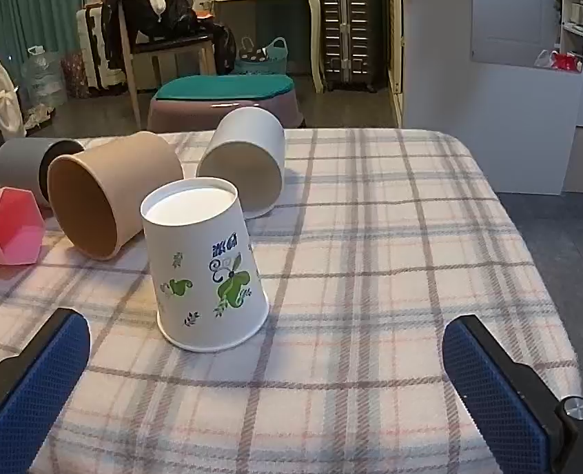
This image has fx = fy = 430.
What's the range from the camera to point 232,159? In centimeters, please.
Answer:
Approximately 33.1 centimeters
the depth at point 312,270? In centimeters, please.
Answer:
Approximately 29.8 centimeters
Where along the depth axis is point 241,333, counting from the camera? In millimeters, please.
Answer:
Approximately 243 millimeters
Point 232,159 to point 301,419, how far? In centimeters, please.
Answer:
Approximately 20.8 centimeters
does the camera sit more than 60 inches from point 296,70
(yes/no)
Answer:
Yes
